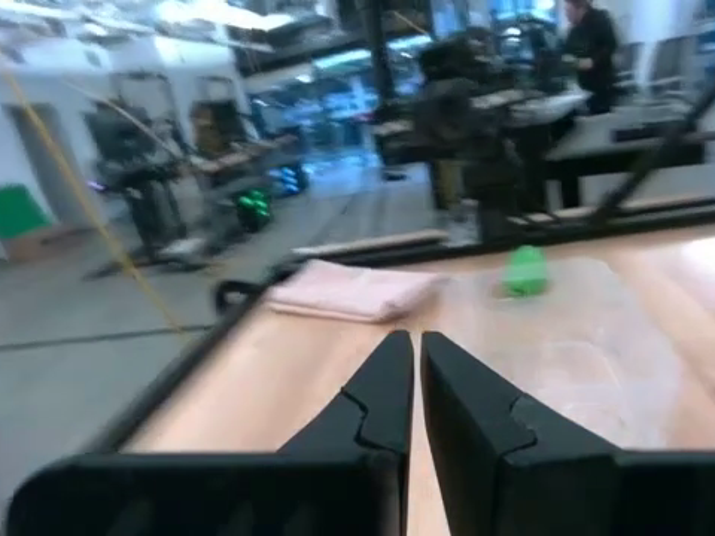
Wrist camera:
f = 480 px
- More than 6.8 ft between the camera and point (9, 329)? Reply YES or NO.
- YES
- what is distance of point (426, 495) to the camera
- 1.0 ft
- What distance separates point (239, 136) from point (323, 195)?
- 3.6 ft
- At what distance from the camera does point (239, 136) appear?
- 17.0 ft
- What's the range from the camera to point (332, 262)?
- 2.5 ft
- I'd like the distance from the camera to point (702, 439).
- 1.0 ft
